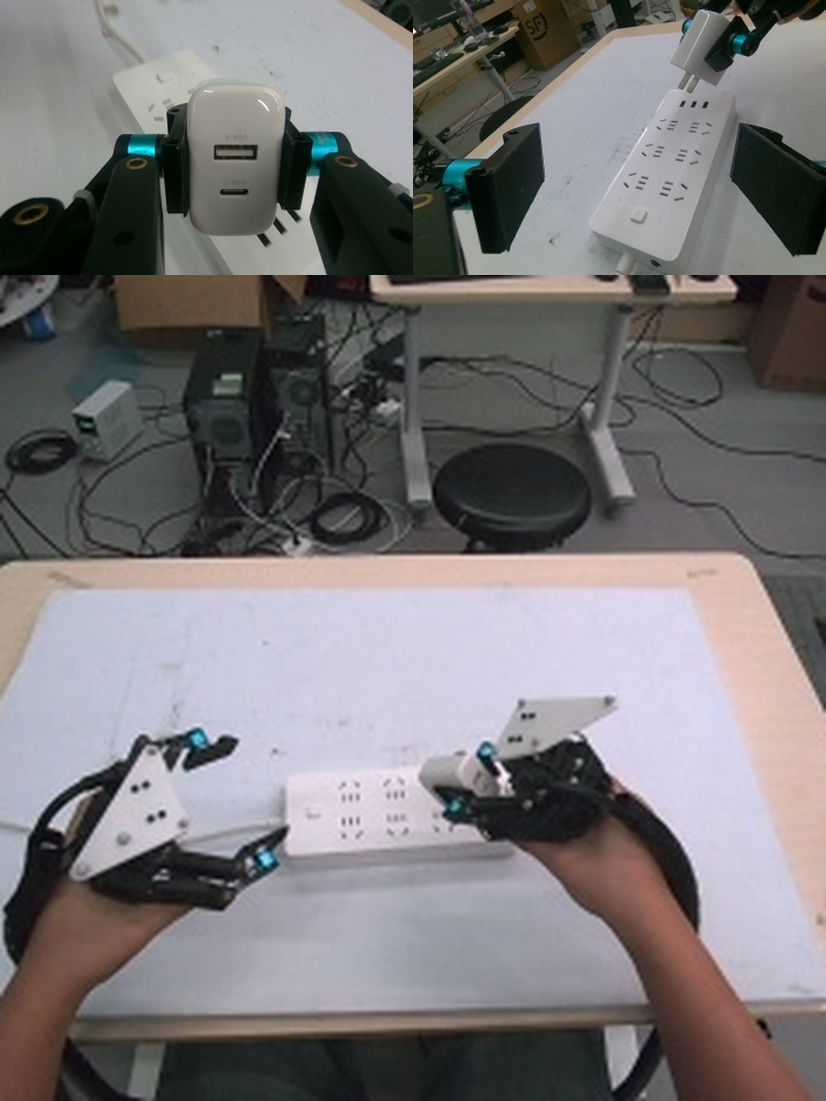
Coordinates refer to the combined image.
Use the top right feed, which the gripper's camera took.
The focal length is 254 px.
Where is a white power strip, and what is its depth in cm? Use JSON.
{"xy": [664, 175], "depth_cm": 24.4}
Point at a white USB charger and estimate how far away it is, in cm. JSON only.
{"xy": [697, 44], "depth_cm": 20.4}
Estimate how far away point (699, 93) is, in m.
0.32
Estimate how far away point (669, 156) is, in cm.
26.0
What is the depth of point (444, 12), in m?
1.41
